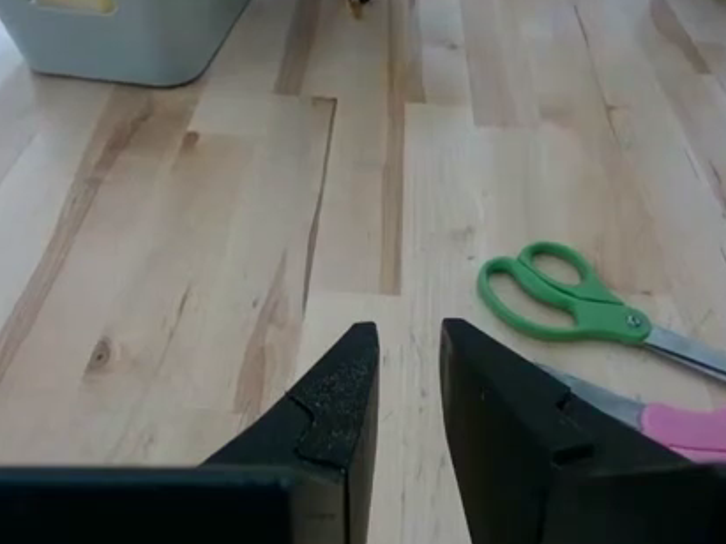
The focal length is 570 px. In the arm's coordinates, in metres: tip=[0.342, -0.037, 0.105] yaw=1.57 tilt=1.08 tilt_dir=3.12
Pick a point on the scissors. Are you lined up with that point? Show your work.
Scissors: pixel (582, 306)
Spot straight below the gripper: (373, 531)
Offset right in the picture ≈ 0.098 m
Offset up in the picture ≈ 0.095 m
Picture right, in the arm's axes = (cos(yaw), sin(yaw)) = (cos(1.57), sin(1.57)) = (0.001, 1.000)
Picture up, in the arm's axes = (-sin(yaw), cos(yaw)) = (-1.000, 0.001)
Move = offset right · picture right + offset up · picture up = 0.098 · (0.001, 1.000) + 0.095 · (-1.000, 0.001) = (-0.095, 0.098) m
Target = tip + move = (0.342, -0.037) + (-0.095, 0.098) = (0.247, 0.061) m
Length of the move = √((-0.095)² + 0.098²) = 0.136 m
Lined up (within 0.02 m)? 0.136 ≥ 0.02, so no
